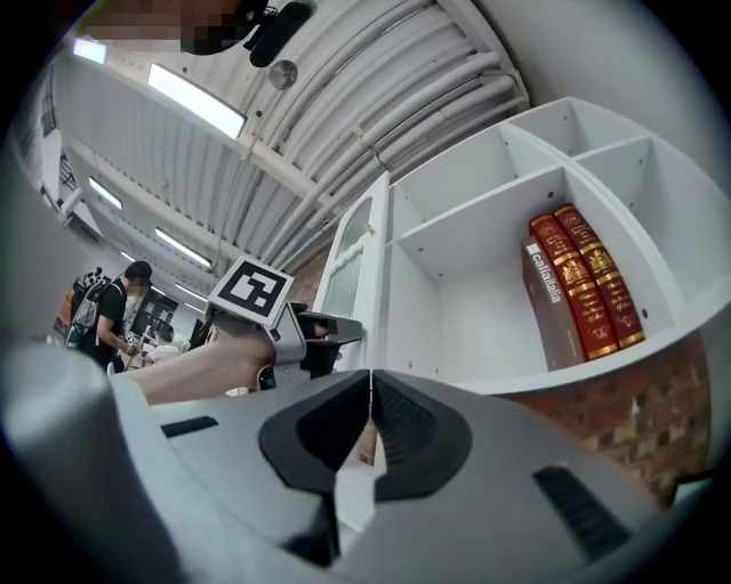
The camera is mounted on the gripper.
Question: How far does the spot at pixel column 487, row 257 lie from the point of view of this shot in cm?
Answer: Approx. 39.5 cm

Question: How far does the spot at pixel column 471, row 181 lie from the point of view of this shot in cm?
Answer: Approx. 49.4 cm

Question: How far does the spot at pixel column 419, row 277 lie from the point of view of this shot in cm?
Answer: Approx. 43.7 cm

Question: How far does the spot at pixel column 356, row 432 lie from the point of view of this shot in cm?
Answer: Approx. 8.7 cm

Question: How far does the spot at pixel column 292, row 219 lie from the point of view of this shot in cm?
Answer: Approx. 148.2 cm

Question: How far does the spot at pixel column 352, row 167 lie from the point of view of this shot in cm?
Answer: Approx. 112.3 cm

